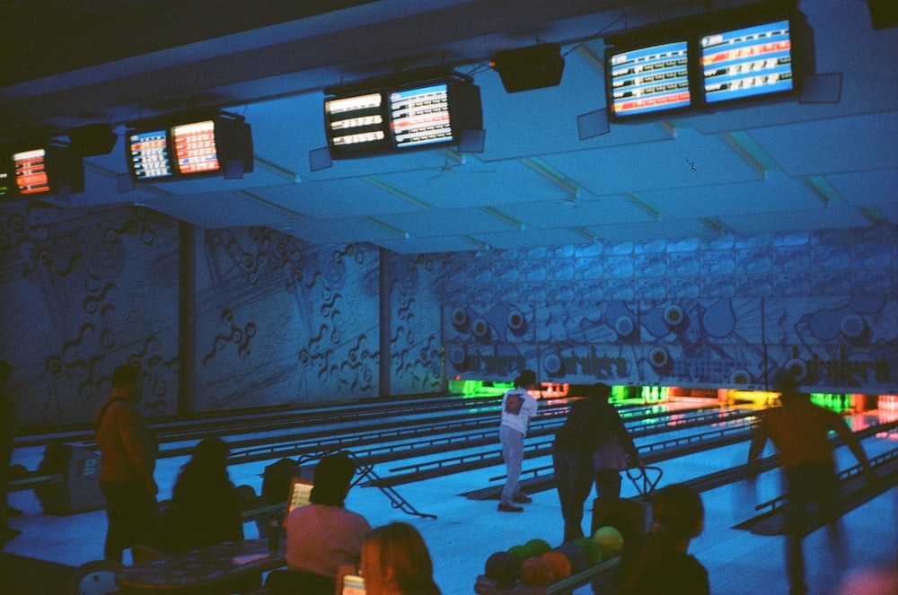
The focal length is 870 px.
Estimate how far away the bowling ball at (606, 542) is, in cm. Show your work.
Edges: (601, 527), (617, 555)
Real size ≈ 16.1 cm
Size in pixels = sqrt((617 - 601)^2 + (555 - 527)^2) = 32 px
Depth = focal length * real size / size in pixels = 870 * 16.1 / 32 = 437.7 cm
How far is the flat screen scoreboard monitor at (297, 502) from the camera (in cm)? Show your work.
Edges: (297, 477), (286, 526)
Real size ≈ 22.3 cm
Size in pixels = sqrt((297 - 286)^2 + (526 - 477)^2) = 50 px
Depth = focal length * real size / size in pixels = 870 * 22.3 / 50 = 388.0 cm
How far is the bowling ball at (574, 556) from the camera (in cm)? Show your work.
Edges: (563, 543), (581, 571)
Real size ≈ 15.5 cm
Size in pixels = sqrt((581 - 563)^2 + (571 - 543)^2) = 33 px
Depth = focal length * real size / size in pixels = 870 * 15.5 / 33 = 408.6 cm
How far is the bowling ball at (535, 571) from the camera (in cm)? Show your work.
Edges: (519, 572), (553, 572)
Real size ≈ 14.5 cm
Size in pixels = 553 - 519 = 34 px
Depth = focal length * real size / size in pixels = 870 * 14.5 / 34 = 371.0 cm
